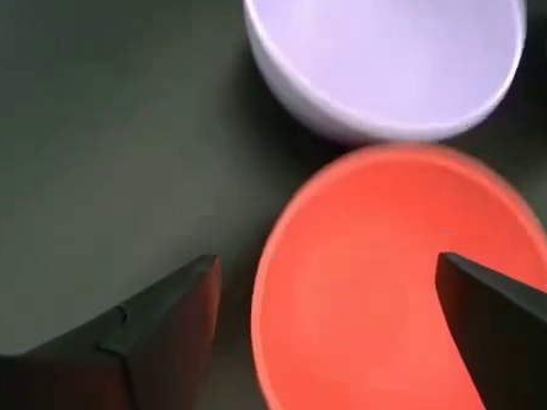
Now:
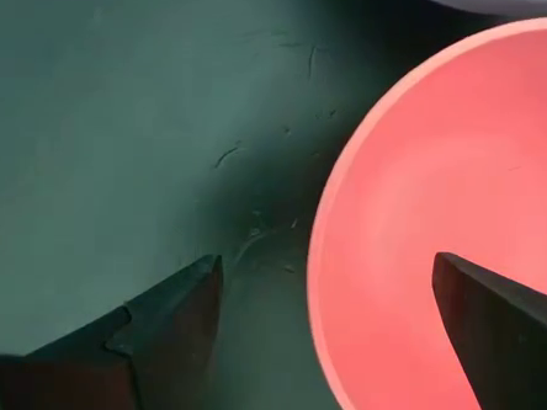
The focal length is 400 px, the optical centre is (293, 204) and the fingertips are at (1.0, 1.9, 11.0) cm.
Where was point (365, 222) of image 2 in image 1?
[290, 292]
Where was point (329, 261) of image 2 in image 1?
[268, 313]
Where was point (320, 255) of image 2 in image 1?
[261, 308]
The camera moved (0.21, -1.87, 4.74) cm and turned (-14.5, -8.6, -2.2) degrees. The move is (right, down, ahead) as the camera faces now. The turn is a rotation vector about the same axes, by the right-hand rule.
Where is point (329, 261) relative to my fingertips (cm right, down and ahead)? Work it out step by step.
Match in image 1: (268, 313)
Lens distortion: small
Corrected for the turn = (268, 313) rotated by (14.5, 8.6, 2.2) degrees = (326, 209)
Shift in y = 209 - 261 = -52 px
Pixels from centre = 209 - 204 = 5 px
Depth = (focal length · move down - pixels from centre · move ahead) / shift = (400 · (-1.87) - 5 · 4.74) / (-52) = (-748 - 23.7) / (-52) = -771.7 / (-52) = 14.8 cm
Right of the camera = (x - centre x) · depth / focal length = (329 - 293) · 14.8 / 400 = 1.3 cm
Down from the camera = (y - centre y) · depth / focal length = (261 - 204) · 14.8 / 400 = 2.1 cm
Offset = (right, down, depth) - fingertips = (1.3, 2.1, 14.8) - (1.0, 1.9, 11.0) = (0.3, 0.2, 3.8) cm
Between the fingers? no
